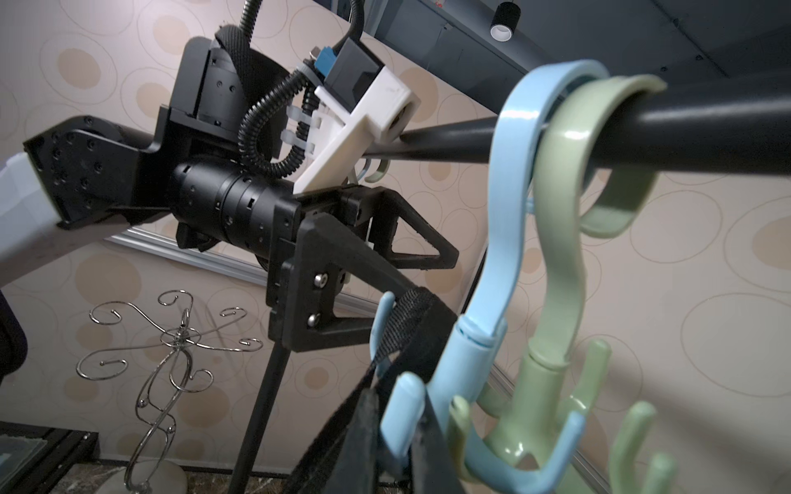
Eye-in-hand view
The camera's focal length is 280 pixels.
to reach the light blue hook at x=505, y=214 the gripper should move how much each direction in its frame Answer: 1.1 inches to the right, 2.5 inches up, 0.2 inches forward.
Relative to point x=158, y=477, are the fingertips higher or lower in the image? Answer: Higher.
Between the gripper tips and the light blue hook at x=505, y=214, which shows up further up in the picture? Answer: The light blue hook at x=505, y=214.
